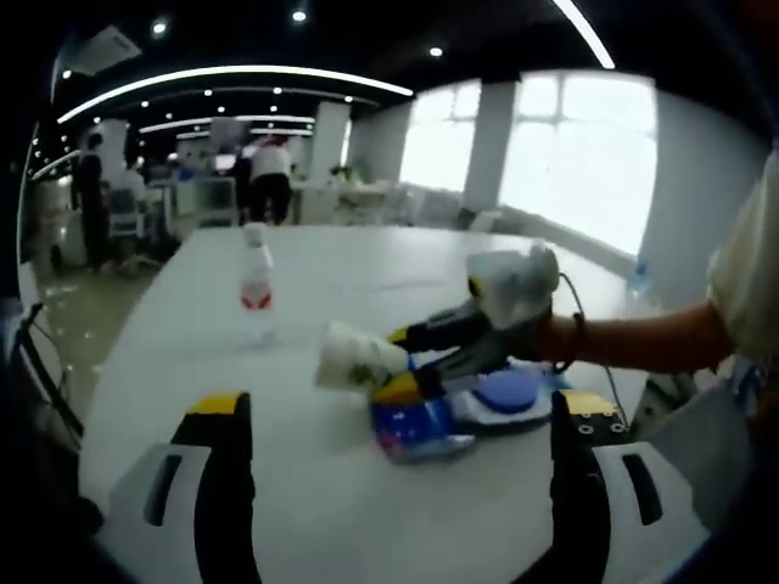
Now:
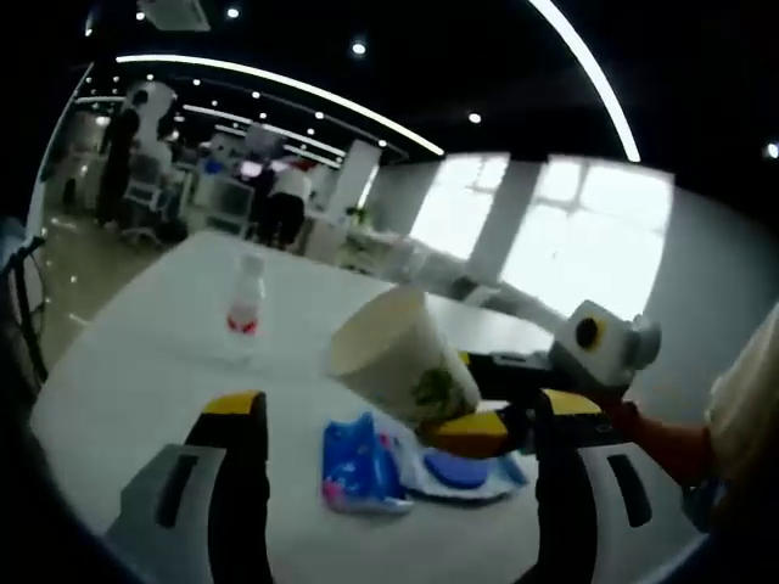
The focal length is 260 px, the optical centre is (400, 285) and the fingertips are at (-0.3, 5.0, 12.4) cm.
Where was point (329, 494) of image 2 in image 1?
[387, 447]
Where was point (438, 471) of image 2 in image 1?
[489, 399]
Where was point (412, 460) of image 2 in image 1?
[461, 394]
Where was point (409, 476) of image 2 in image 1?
[463, 410]
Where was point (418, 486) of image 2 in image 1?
[473, 418]
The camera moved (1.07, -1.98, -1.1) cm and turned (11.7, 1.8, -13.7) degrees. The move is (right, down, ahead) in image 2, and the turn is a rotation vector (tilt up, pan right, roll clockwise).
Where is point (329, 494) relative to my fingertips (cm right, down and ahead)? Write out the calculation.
Match in image 1: (387, 447)
Lens distortion: too large to triangulate
Depth by eye: about 19.8 cm
Right of the camera: about -7.4 cm
Down from the camera: about 21.9 cm
From the fingertips = (right, down, depth) - fingertips = (-7.4, 21.9, 19.8) - (-0.3, 5.0, 12.4) = (-7.1, 16.9, 7.4) cm
Would the fingertips close on that exact spot? no
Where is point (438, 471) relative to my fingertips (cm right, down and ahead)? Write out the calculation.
Match in image 1: (489, 399)
Lens distortion: too large to triangulate
Depth by eye: about 28.1 cm
Right of the camera: about 5.2 cm
Down from the camera: about 25.0 cm
From the fingertips = (right, down, depth) - fingertips = (5.2, 25.0, 28.1) - (-0.3, 5.0, 12.4) = (5.5, 20.0, 15.7) cm
Would the fingertips close on that exact spot? no
